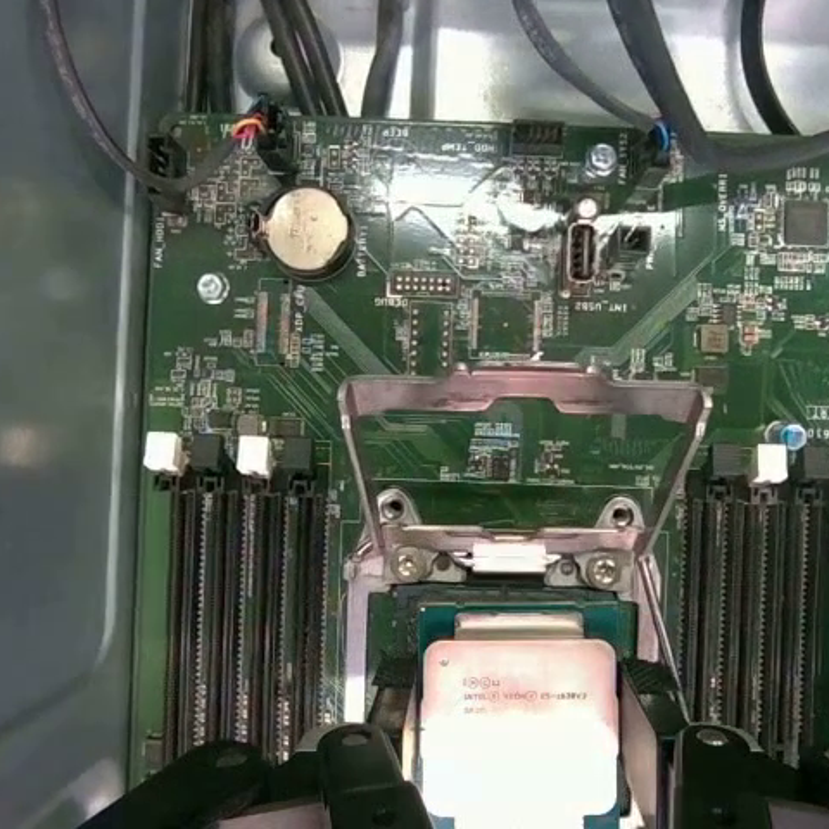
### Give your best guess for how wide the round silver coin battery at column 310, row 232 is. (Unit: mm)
Just about 23 millimeters.

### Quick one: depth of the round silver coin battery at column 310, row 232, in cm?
Around 16.4 centimeters.

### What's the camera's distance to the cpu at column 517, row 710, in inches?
That's 5.9 inches.

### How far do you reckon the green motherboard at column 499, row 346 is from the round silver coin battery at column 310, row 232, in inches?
2.1 inches

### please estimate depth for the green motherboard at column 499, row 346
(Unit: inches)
It's about 6.7 inches away.

